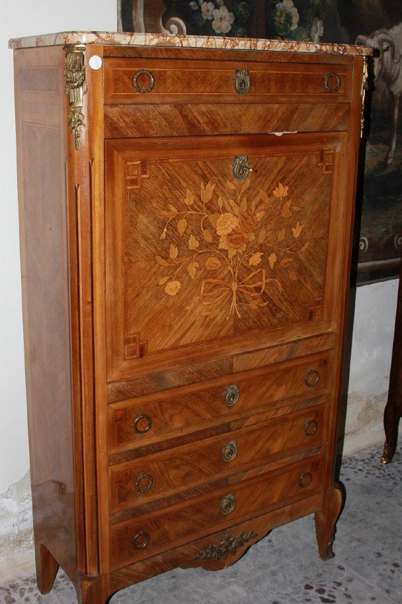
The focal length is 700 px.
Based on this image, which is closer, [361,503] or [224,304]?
[224,304]

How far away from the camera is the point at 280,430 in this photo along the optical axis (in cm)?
222

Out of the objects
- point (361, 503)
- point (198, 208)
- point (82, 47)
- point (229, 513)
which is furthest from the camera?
point (361, 503)

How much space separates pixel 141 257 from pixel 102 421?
43cm

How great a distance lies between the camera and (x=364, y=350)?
3.31 meters

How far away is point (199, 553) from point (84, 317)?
0.87m

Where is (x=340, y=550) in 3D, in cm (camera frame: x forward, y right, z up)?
(264, 51, -91)

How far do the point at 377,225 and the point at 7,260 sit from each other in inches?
68.1

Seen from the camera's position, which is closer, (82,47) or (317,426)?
(82,47)

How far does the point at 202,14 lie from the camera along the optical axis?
2.34 meters

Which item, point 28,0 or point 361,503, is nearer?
point 28,0

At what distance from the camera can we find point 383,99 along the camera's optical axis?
118 inches

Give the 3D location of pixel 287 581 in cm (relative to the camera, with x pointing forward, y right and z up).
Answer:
(245, 30, -96)

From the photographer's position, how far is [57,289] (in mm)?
1834

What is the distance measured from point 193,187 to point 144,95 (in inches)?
11.1

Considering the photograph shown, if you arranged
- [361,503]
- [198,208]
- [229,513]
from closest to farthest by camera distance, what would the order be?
[198,208]
[229,513]
[361,503]

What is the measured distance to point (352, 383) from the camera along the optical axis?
3.31 meters

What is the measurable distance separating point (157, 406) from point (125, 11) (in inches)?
49.1

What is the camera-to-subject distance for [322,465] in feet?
7.82

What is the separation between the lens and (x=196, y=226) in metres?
1.85

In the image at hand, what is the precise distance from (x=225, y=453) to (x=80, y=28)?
4.50ft

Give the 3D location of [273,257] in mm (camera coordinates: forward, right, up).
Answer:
(2037, 211, 131)

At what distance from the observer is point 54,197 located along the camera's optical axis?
5.80 ft
